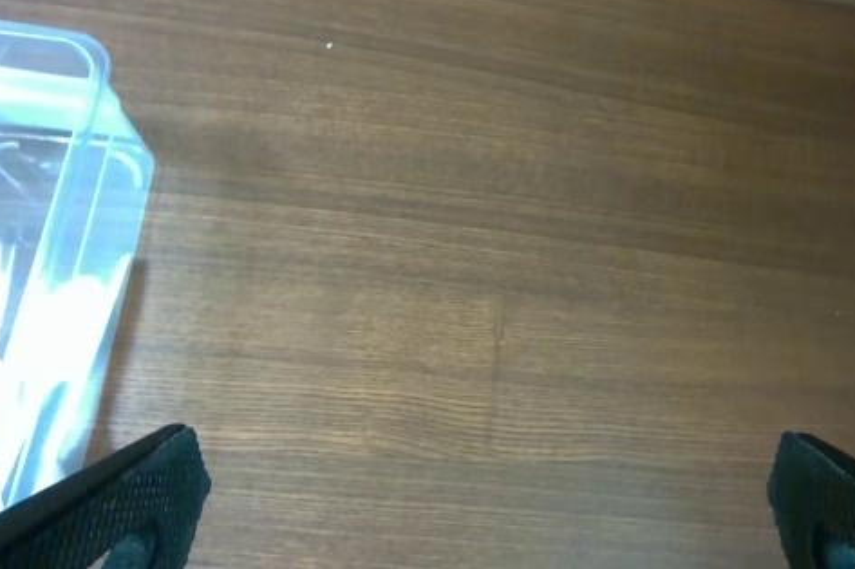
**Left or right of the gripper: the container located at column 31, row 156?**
Left.

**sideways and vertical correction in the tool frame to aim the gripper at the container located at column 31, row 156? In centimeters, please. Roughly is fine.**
Left: 29 centimeters, then down: 3 centimeters.

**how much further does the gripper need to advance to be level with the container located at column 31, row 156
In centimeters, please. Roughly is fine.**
Around 28 centimeters.

